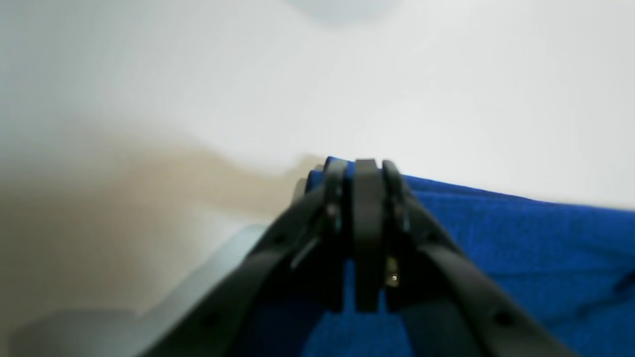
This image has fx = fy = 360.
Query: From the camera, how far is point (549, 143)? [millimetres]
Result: 206
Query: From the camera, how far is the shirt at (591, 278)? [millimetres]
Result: 181
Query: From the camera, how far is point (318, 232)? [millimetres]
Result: 89
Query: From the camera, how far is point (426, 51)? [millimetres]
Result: 217
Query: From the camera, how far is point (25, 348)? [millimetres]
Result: 176
